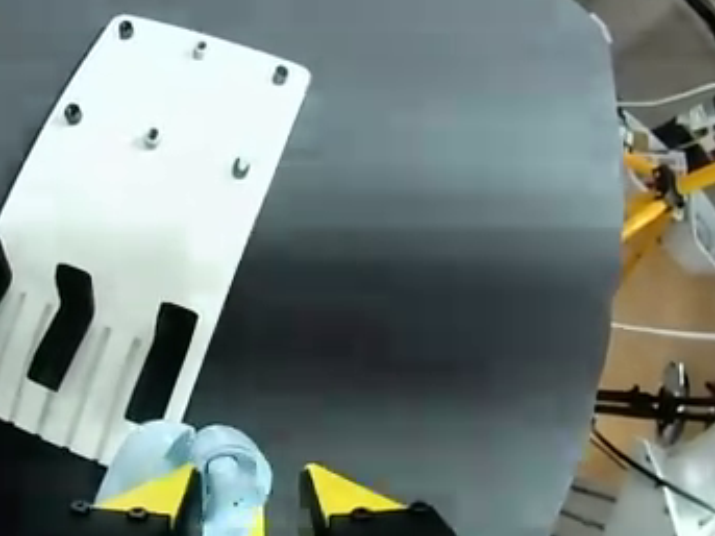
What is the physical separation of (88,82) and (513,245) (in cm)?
33.9

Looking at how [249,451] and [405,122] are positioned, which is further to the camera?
[405,122]

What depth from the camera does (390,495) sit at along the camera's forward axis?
26.8cm

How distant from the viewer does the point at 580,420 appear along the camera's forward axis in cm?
34.0

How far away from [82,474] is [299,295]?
0.177m

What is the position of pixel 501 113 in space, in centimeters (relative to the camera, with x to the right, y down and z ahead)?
(13.4, -13.9, 36.9)

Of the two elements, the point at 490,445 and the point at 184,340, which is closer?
the point at 184,340

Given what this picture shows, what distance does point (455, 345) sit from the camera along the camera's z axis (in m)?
0.305

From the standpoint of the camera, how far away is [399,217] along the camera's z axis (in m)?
0.307

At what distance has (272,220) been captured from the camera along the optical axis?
0.275 meters

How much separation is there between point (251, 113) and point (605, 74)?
0.467 m

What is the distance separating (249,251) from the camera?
0.266 m

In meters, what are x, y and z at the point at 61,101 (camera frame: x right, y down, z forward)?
(-0.194, -0.122, 0.238)

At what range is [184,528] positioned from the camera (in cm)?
7.7

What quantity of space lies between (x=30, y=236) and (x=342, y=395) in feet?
0.728

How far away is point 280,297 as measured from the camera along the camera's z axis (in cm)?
26.7

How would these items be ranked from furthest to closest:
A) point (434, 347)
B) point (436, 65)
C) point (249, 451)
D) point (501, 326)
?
point (436, 65), point (501, 326), point (434, 347), point (249, 451)

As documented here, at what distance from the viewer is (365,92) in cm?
32.1

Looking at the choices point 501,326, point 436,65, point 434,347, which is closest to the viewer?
point 434,347

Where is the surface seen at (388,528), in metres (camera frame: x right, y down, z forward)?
(0.008, 0.048, 0.073)

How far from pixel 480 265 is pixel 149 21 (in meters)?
0.309

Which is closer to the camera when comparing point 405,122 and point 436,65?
point 405,122

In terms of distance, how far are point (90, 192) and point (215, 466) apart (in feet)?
0.680
